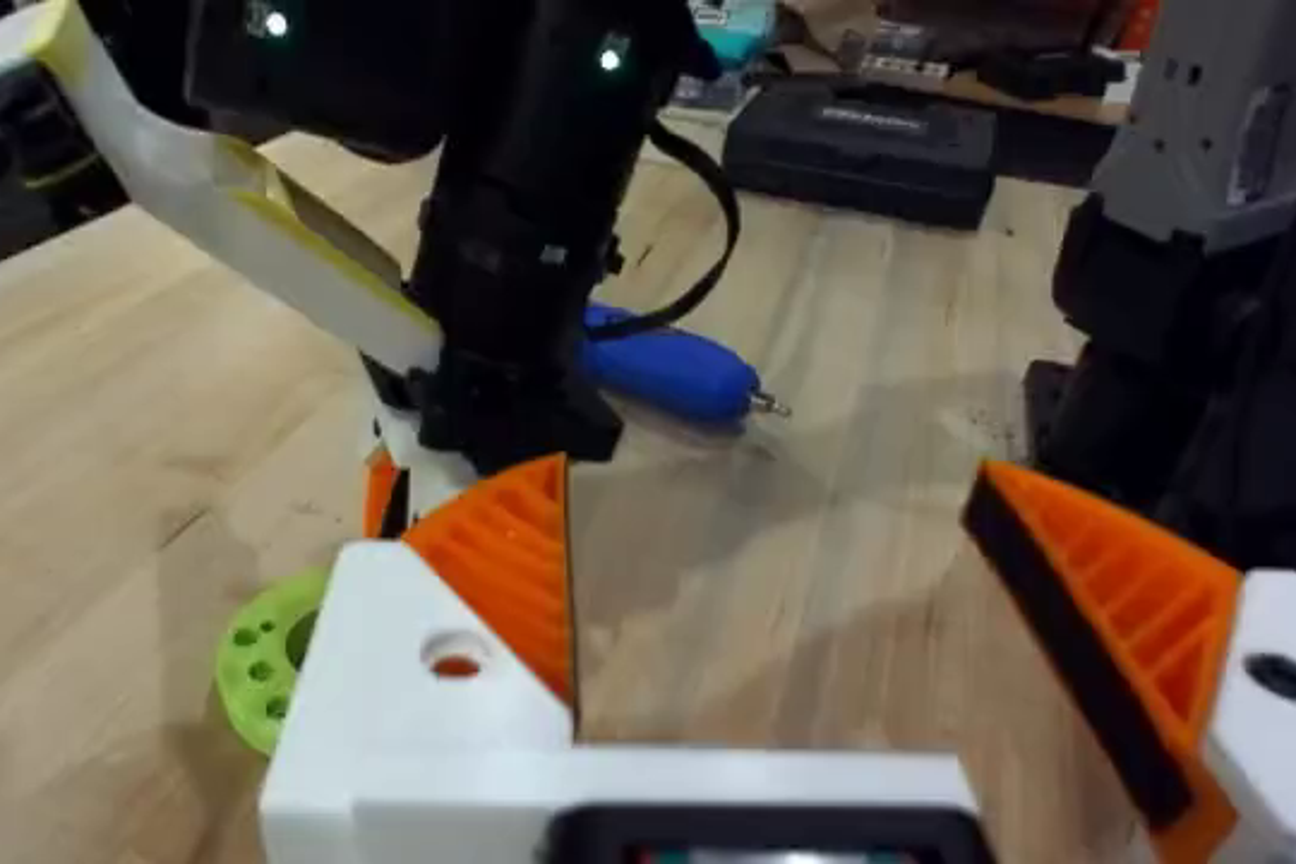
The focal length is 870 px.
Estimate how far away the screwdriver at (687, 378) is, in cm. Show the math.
Actual span ≈ 4.9 cm
Endpoints: (674, 413), (704, 337)
Span in the image = sqrt((704 - 674)^2 + (413 - 337)^2) = 82 px
Distance = focal length * actual span / span in the image = 870 * 4.9 / 82 = 52.0 cm
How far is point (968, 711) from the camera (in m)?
0.350
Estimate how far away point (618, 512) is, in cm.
44.1
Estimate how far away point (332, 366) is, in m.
0.540
